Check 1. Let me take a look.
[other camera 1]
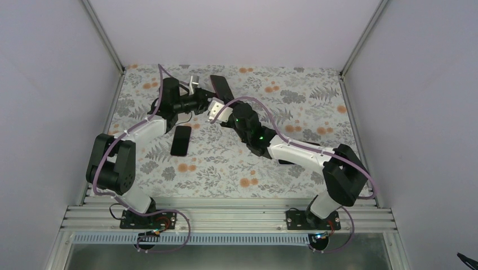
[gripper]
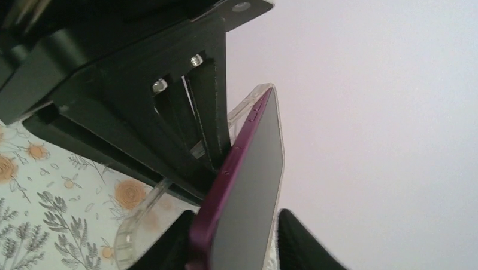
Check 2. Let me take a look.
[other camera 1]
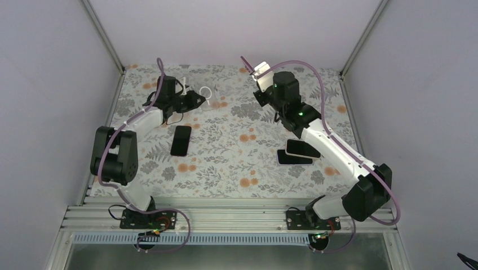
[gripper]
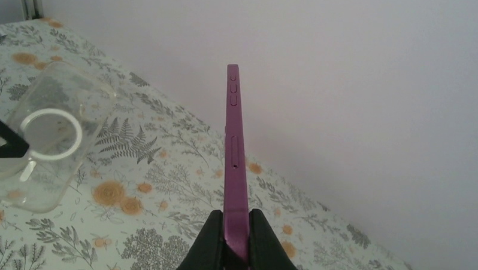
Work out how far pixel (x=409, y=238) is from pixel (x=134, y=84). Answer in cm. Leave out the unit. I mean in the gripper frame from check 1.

53.1

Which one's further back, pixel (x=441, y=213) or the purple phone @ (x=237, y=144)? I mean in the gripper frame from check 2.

pixel (x=441, y=213)

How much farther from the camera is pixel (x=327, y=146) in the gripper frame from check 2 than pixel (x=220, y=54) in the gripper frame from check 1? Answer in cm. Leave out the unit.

38.7

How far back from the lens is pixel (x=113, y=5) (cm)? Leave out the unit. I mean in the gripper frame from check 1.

6.5

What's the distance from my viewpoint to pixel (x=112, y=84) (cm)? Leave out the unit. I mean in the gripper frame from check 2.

56.8

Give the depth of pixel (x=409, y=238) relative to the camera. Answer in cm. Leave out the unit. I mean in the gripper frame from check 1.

44.5

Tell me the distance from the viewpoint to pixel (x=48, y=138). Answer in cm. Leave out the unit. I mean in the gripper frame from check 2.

26.6

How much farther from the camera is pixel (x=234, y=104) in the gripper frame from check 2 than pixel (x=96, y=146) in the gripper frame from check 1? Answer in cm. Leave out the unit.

4.7

